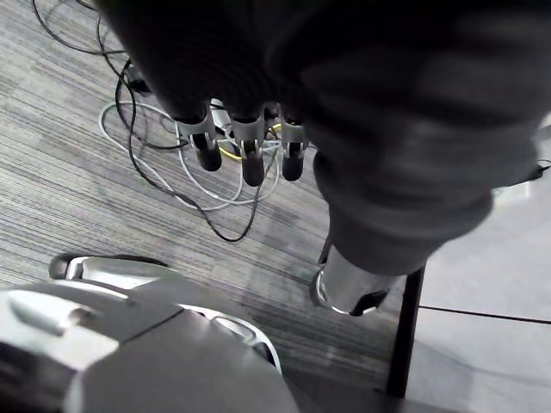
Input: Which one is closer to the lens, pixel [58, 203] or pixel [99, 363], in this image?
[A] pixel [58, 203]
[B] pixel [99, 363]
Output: [B]
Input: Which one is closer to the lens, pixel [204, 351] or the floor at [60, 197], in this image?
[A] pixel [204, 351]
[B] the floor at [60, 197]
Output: [A]
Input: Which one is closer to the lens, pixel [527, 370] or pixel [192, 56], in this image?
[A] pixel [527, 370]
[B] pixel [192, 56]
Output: [B]
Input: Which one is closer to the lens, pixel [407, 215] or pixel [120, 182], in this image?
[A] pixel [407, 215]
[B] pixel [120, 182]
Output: [A]
